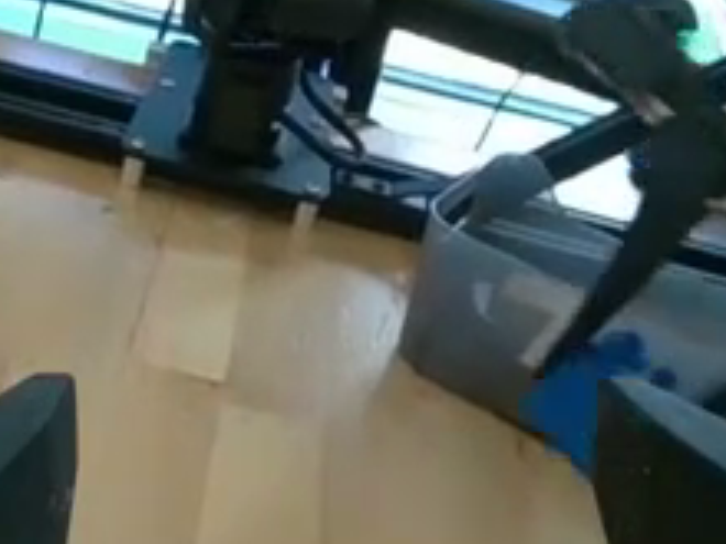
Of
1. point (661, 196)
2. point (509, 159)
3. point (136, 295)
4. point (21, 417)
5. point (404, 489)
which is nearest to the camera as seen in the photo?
point (21, 417)

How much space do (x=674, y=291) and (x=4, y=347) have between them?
35.8 cm

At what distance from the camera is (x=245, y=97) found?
611mm

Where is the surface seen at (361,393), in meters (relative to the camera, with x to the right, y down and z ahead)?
(-0.002, 0.057, 0.504)

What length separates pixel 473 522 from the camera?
454 millimetres

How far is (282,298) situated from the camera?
55.4cm

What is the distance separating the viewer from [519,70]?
0.994m

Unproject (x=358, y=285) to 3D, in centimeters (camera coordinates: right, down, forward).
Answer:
(-0.5, 0.7, 59.1)

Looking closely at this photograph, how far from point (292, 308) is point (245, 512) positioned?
156 millimetres

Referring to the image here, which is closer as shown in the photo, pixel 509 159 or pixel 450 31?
pixel 509 159

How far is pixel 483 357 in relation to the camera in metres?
0.506

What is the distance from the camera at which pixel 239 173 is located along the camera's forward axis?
619 mm

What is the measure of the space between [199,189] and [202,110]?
0.047m

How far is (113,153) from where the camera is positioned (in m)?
0.621

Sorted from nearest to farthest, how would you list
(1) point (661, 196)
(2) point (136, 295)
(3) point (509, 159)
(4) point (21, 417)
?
1. (4) point (21, 417)
2. (1) point (661, 196)
3. (2) point (136, 295)
4. (3) point (509, 159)

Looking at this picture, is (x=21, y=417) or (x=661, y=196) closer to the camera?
(x=21, y=417)

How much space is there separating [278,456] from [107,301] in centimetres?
12.1

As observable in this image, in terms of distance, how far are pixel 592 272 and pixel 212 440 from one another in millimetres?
255

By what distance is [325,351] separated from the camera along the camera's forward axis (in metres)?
0.527

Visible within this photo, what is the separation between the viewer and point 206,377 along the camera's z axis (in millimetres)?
479

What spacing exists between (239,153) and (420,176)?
0.121 m

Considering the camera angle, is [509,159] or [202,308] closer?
[202,308]

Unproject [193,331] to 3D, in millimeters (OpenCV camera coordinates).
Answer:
(-82, 28, 506)
